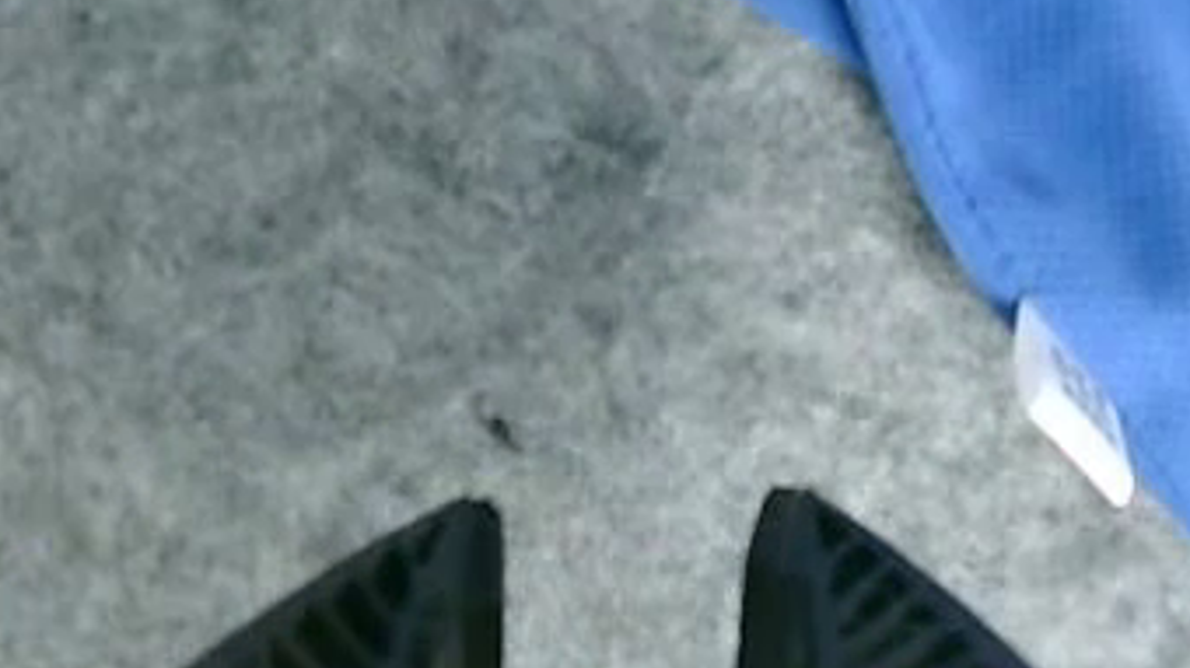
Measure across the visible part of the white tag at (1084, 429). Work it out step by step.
Real size ≈ 2.1 cm
Edge pixels: (1012, 334), (1133, 493)
Size in the image = √((1133 − 1012)² + (493 − 334)²) = 200 px
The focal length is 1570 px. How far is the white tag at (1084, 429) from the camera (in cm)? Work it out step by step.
Distance from the camera = focal length × real size ÷ size in the image = 1570 × 2.1 ÷ 200 = 16.5 cm
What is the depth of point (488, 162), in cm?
17.2
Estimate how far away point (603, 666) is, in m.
0.165
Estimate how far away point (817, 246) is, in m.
0.173
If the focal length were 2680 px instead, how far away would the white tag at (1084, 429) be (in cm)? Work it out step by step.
Distance from the camera = focal length × real size ÷ size in the image = 2680 × 2.1 ÷ 200 = 28.1 cm
